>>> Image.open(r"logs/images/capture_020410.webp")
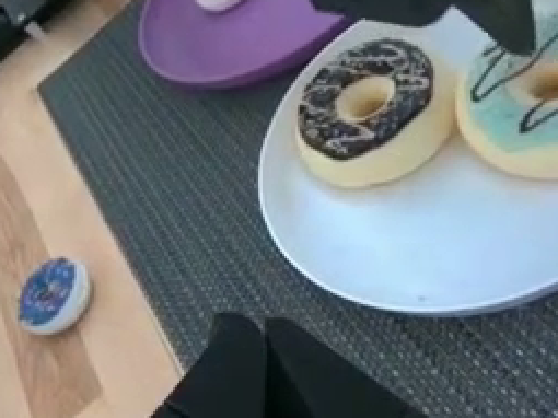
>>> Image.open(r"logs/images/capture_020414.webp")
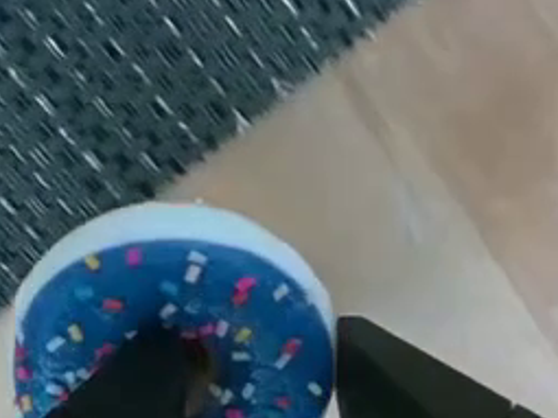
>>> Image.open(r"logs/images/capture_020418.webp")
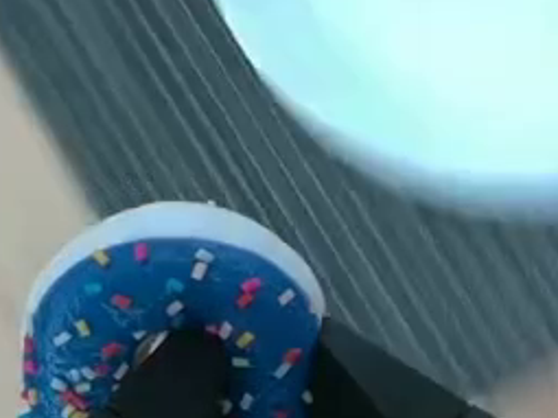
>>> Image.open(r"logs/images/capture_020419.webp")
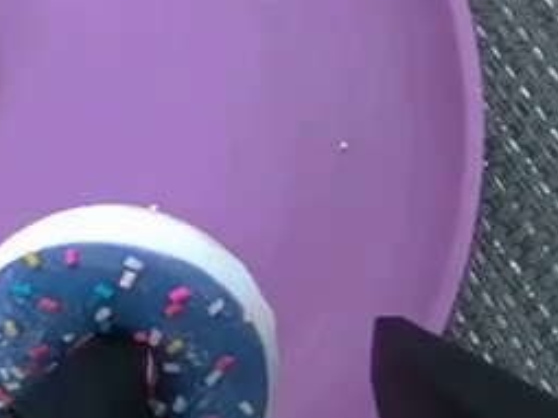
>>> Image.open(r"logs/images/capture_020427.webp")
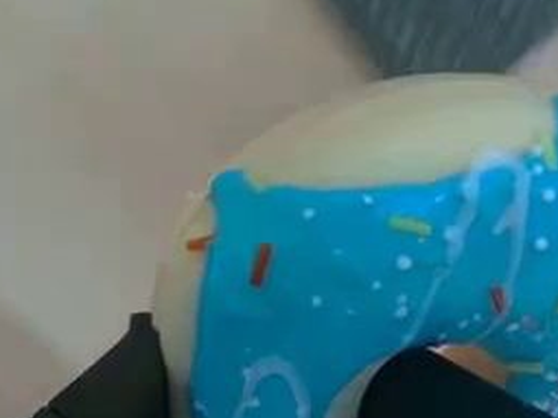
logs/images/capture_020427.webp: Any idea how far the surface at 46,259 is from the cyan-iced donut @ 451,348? around 95 millimetres
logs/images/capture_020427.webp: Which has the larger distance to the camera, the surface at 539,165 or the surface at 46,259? the surface at 46,259
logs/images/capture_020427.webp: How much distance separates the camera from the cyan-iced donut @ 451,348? around 86 millimetres
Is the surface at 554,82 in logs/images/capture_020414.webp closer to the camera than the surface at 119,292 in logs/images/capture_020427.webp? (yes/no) yes
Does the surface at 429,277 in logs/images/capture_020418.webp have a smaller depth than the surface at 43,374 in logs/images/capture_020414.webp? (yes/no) no
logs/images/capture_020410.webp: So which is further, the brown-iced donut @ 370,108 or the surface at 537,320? the brown-iced donut @ 370,108
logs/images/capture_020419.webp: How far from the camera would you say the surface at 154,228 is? around 93 millimetres
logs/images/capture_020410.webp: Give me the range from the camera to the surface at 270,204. around 363 millimetres
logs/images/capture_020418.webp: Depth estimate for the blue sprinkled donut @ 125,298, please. around 92 millimetres
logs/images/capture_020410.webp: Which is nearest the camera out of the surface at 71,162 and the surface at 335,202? the surface at 335,202
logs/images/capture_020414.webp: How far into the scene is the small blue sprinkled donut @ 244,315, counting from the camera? around 93 millimetres
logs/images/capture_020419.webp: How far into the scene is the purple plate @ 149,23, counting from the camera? around 156 millimetres
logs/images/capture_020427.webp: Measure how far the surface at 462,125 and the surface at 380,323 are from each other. around 24 millimetres
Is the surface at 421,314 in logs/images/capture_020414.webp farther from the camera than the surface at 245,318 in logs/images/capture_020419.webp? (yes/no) yes
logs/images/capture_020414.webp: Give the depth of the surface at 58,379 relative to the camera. around 92 millimetres
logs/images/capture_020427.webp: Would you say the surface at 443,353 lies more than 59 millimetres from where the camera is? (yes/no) yes
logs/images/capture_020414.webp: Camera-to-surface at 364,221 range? around 112 millimetres
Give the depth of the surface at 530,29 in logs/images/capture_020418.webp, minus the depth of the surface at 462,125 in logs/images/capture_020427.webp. 141 millimetres
